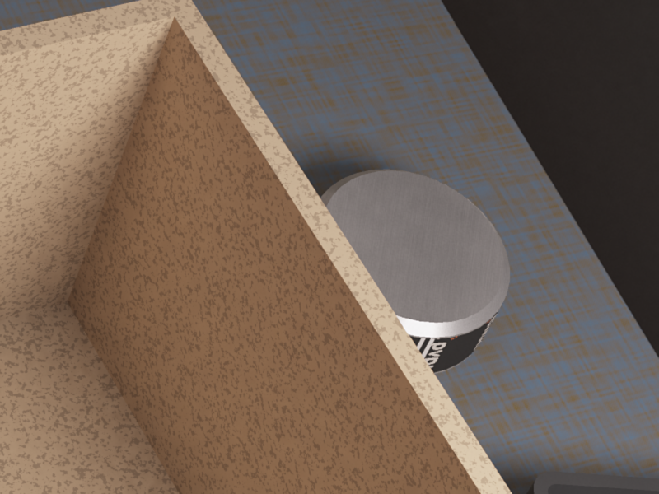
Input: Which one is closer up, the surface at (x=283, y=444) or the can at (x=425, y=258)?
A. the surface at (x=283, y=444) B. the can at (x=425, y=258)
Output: A.
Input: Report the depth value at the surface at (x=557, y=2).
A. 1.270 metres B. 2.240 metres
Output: A.
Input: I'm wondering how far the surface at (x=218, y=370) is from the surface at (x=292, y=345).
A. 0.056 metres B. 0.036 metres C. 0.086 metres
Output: A.
